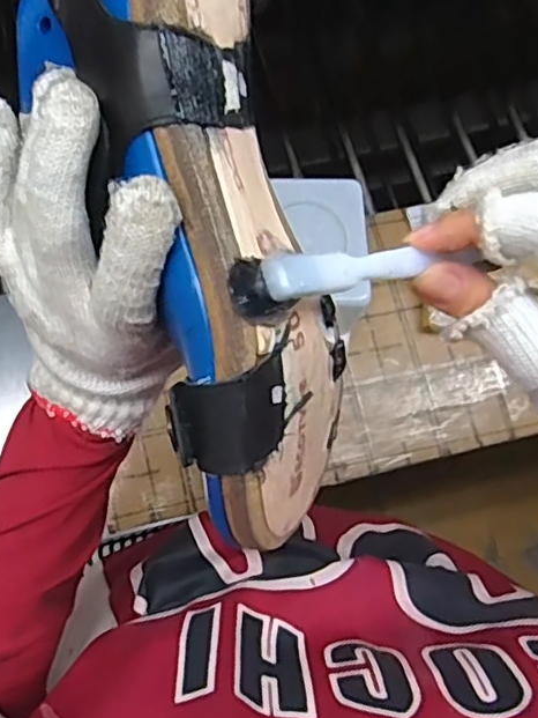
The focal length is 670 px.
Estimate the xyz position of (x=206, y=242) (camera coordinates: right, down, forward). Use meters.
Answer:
(-0.020, -0.036, 0.207)

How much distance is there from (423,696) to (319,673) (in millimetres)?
37

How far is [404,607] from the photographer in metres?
0.33

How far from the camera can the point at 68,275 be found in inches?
9.28

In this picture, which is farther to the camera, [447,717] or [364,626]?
[364,626]

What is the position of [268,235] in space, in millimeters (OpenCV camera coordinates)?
(-1, -42, 228)

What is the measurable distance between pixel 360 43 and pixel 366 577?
1.03 meters

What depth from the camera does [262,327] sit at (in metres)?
0.21

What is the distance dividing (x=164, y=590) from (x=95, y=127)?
0.910 feet

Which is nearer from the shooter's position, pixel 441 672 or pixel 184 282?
pixel 184 282

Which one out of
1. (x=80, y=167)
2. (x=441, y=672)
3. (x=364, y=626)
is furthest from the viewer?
(x=364, y=626)

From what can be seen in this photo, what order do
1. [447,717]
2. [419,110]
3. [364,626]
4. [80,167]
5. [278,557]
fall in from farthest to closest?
[419,110] → [278,557] → [364,626] → [447,717] → [80,167]

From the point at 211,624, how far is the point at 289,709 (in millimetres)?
43

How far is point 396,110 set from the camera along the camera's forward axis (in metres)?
1.09

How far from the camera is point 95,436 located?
0.31 metres

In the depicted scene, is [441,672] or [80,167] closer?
[80,167]

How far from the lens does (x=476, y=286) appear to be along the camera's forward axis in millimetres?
249

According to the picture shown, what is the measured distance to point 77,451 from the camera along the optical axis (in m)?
0.31

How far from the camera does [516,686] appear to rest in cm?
25.3

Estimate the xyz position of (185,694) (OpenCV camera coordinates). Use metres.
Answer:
(-0.030, 0.116, 0.236)

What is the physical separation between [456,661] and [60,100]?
0.25 metres

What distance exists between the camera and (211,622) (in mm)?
268

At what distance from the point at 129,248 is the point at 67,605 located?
0.23 metres
